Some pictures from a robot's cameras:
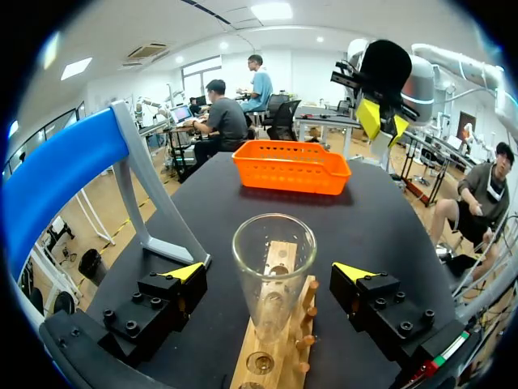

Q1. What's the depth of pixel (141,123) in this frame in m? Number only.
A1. 3.32

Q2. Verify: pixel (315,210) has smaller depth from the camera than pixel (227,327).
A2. no

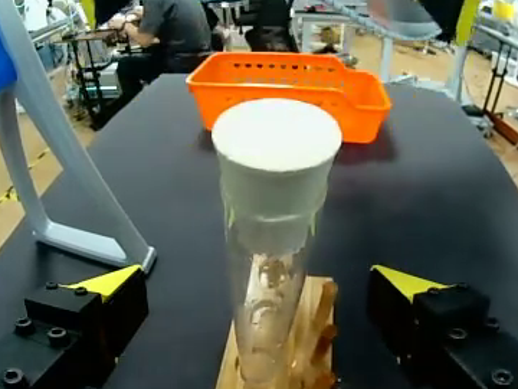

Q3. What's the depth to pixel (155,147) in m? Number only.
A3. 0.44

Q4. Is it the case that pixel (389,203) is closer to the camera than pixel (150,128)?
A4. yes

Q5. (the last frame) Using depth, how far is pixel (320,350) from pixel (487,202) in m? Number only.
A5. 0.32

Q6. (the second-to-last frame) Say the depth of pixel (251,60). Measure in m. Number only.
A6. 1.86

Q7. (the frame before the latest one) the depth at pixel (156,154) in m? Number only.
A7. 3.24

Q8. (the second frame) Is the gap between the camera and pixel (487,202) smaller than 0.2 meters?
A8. no

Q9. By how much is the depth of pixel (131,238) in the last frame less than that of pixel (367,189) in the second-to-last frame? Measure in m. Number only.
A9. 0.17

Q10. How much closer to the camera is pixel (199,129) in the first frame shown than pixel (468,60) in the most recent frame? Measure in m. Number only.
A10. 1.84

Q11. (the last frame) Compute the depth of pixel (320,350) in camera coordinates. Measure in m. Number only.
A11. 0.18

